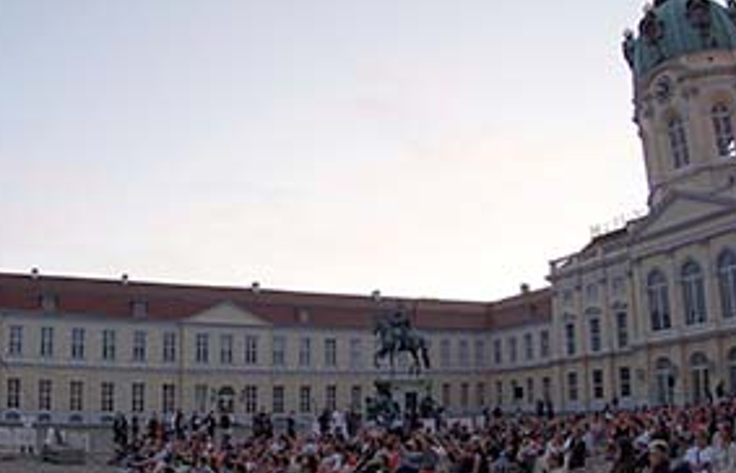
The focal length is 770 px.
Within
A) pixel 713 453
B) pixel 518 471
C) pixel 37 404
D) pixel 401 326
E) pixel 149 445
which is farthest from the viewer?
pixel 37 404

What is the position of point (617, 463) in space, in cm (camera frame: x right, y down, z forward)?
(294, 280, 994)

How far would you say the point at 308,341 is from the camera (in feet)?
208

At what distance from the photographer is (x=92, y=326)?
55462 mm

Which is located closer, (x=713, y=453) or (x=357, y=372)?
(x=713, y=453)

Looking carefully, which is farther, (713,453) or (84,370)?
(84,370)

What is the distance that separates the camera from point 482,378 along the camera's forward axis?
7090cm

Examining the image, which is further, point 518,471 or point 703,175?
point 703,175

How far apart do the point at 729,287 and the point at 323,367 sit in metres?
29.0

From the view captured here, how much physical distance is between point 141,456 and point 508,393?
165 feet

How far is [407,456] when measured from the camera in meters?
15.8

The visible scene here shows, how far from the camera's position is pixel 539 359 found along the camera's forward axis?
66.2 m

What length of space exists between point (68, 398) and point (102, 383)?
275 cm

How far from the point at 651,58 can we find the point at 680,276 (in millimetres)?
16823

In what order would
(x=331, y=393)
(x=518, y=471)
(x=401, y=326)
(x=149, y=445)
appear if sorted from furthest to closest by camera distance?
(x=331, y=393) > (x=401, y=326) > (x=149, y=445) > (x=518, y=471)

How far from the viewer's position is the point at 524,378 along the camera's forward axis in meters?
67.7

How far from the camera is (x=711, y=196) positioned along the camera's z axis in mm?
53189

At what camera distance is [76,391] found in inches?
2112

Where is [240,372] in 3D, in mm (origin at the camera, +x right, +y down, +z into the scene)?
(-10310, 10915, 60030)

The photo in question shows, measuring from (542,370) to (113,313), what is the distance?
34757mm

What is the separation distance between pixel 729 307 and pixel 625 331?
780cm

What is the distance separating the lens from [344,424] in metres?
35.9

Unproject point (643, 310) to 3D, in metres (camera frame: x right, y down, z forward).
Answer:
(18.07, 5.22, 56.28)
